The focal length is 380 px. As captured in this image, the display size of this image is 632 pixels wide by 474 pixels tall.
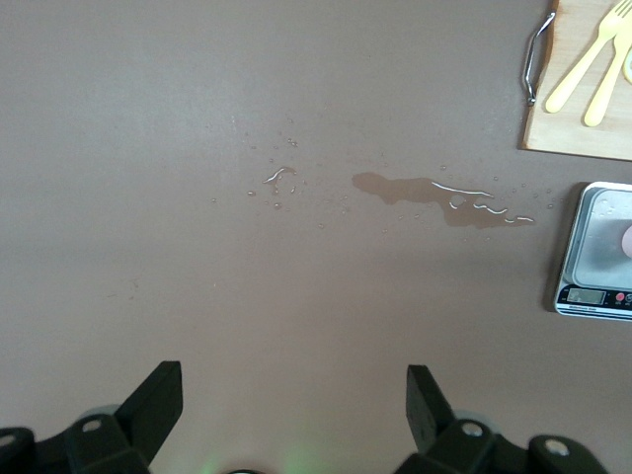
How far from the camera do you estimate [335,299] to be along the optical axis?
0.607 m

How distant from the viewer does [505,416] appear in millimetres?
649

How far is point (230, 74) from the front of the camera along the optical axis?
53.1 cm

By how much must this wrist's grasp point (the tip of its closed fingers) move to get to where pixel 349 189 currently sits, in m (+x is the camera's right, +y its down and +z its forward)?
(0.054, -0.139, 0.401)

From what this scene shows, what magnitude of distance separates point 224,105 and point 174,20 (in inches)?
5.00

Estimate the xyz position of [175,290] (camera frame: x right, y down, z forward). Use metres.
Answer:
(-0.230, 0.079, 0.610)

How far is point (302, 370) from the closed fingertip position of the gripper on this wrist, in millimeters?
499

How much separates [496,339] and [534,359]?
0.252 feet

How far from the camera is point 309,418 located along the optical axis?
2.163ft

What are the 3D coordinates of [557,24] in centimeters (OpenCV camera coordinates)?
(31.0, -28.3, 49.4)

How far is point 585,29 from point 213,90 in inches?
19.64

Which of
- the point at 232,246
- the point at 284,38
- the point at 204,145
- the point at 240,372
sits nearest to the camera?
the point at 284,38

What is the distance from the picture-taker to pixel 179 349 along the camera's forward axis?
0.634 metres

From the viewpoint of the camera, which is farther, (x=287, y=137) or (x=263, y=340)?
(x=263, y=340)

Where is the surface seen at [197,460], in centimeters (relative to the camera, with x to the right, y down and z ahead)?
(-21.9, 39.7, 68.6)

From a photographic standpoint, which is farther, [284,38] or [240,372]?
[240,372]

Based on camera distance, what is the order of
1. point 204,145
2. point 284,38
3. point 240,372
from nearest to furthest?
1. point 284,38
2. point 204,145
3. point 240,372

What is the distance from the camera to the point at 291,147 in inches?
21.76

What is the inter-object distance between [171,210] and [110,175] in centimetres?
10.3

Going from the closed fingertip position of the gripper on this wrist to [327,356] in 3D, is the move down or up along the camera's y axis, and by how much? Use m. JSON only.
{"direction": "down", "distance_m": 0.129}

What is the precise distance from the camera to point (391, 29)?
512 millimetres

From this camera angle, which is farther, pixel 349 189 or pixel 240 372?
pixel 240 372

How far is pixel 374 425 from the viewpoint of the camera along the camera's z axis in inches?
25.97

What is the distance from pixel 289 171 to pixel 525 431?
0.595 meters

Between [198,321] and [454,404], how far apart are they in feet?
1.481

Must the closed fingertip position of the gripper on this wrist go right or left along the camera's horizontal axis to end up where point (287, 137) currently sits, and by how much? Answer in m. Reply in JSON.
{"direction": "left", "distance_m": 0.035}

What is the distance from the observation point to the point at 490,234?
22.69 inches
